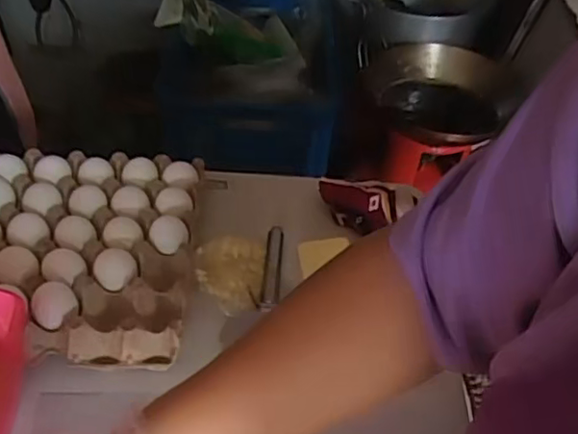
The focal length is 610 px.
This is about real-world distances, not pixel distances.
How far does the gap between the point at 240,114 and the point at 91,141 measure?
2.348 ft

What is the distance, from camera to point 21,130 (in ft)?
3.070

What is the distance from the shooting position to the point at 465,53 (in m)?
1.327

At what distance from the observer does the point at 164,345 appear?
57.4 centimetres

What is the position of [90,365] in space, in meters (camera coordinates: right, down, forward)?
(-0.185, 0.138, 0.569)

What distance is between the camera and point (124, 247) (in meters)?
0.633

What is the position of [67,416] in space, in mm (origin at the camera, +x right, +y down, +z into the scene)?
(-202, 182, 556)

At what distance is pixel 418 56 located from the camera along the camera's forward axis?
51.41 inches

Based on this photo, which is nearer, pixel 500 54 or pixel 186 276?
pixel 186 276

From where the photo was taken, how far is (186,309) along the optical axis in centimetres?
60.3

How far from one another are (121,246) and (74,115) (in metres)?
1.140

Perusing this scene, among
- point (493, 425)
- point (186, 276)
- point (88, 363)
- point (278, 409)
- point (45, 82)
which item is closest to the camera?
point (493, 425)

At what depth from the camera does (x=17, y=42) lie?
157.4 centimetres

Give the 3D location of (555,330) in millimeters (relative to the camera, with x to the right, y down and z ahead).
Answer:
(94, 40, 211)

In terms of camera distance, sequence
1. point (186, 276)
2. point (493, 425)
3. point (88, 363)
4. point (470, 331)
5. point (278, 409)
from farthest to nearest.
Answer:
point (186, 276) > point (88, 363) > point (278, 409) > point (470, 331) > point (493, 425)

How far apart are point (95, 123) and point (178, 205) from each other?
107.7 centimetres

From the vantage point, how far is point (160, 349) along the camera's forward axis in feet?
1.887

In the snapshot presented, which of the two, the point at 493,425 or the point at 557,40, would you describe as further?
the point at 557,40

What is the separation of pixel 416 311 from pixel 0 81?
2.527ft

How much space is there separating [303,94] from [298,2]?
0.422 meters

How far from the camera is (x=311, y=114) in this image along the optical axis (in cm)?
115.7

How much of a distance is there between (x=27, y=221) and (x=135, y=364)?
0.651 feet

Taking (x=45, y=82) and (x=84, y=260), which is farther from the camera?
(x=45, y=82)
